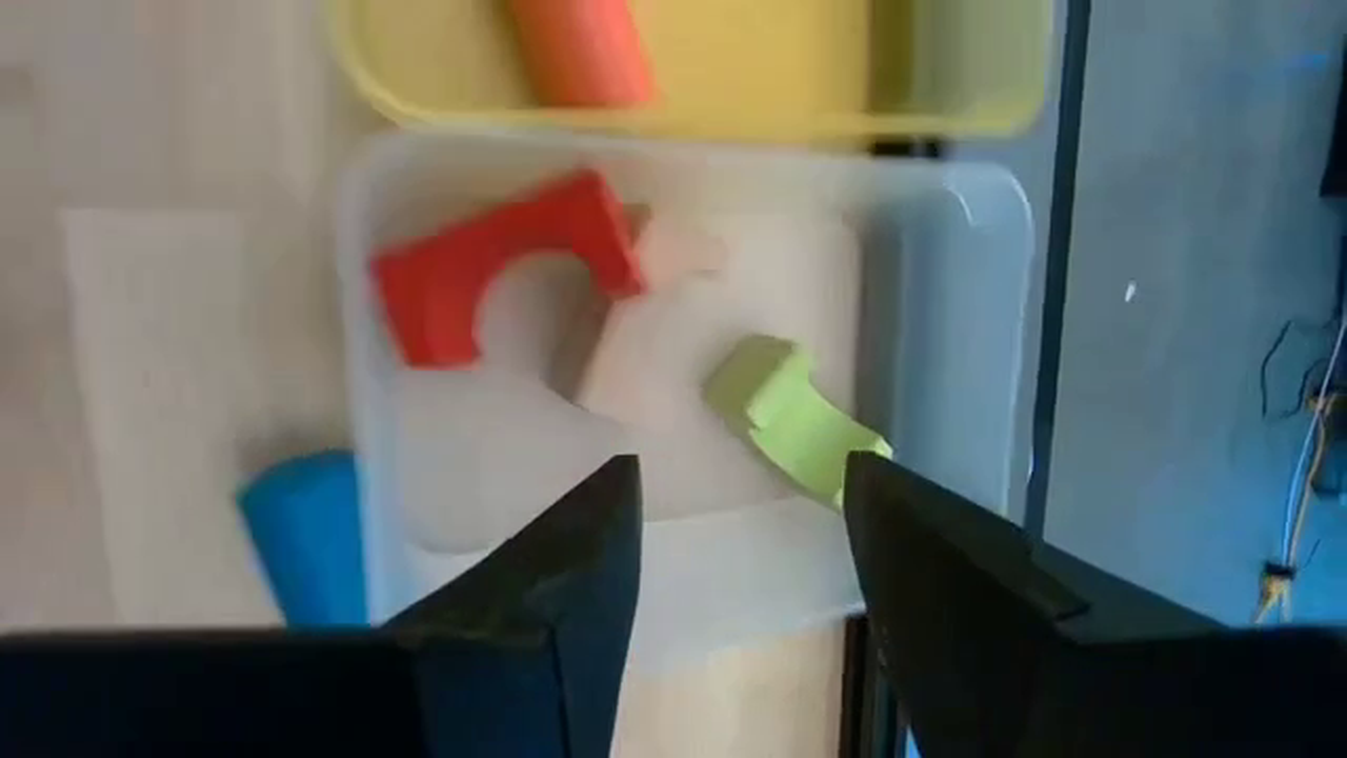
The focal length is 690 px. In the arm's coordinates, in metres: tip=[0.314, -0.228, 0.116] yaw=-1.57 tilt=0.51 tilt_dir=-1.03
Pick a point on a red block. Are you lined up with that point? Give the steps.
Red block: at (436, 272)
Where the gripper would land: (545, 402)
Gap right in the picture ≈ -0.035 m
Gap up in the picture ≈ 0.038 m
Picture right, in the arm's axes = (cos(yaw), sin(yaw)) = (cos(-1.57), sin(-1.57)) = (0.001, -1.000)
Picture up, in the arm's axes = (-sin(yaw), cos(yaw)) = (1.000, 0.001)
Move = gap right × picture right + gap up × picture up = -0.035 × (0.001, -1.000) + 0.038 × (1.000, 0.001) = (0.038, 0.035) m
Target = tip + move = (0.314, -0.228) + (0.038, 0.035) = (0.352, -0.193) m
Distance to move = √(0.038² + 0.035²) = 0.052 m
Lined up (within 0.02 m)? 0.052 ≥ 0.02, so no
